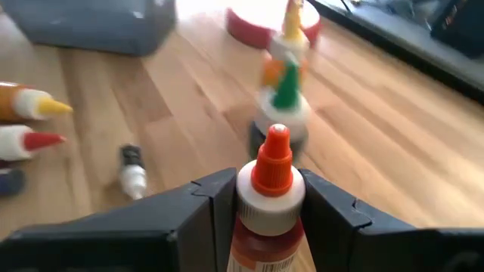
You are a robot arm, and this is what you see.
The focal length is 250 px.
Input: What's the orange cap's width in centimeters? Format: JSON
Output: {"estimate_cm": 1.2}
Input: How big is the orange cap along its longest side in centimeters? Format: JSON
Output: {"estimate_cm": 2.4}
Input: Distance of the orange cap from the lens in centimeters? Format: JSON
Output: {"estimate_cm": 8.2}
